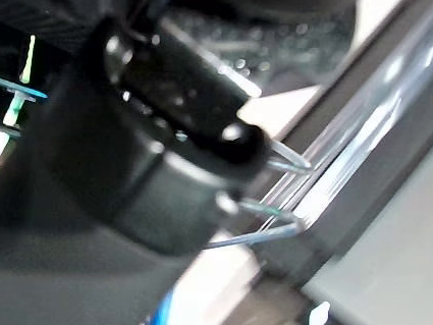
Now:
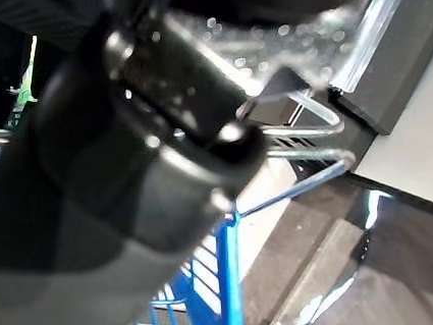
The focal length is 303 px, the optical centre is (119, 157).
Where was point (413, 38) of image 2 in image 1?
[377, 184]
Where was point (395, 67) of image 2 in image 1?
[357, 206]
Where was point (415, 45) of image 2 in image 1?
[378, 190]
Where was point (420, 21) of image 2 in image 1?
[387, 172]
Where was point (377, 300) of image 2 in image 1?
out of view
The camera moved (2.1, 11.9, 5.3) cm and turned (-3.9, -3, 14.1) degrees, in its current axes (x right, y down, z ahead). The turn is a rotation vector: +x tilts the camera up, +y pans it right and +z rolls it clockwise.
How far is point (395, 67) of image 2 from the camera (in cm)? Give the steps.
In image 1: (357, 206)
Lens distortion: small
With the camera's turn undone = (357, 206) rotated by (3.9, 3, -14.1) degrees = (386, 123)
Shift in y = 123 − 67 = 56 px
Pixels from centre = 123 − 157 = -34 px
Depth = (focal length × move down − pixels from centre × move ahead) ÷ shift = (303 × 11.9 − (-34) × 5.3) ÷ 56 = (3605.7 − (-180.2)) ÷ 56 = 3785.9 ÷ 56 = 67.6 cm
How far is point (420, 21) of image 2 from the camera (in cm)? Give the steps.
In image 1: (387, 172)
Lens distortion: too large to triangulate
Depth ≈ 65.4 cm
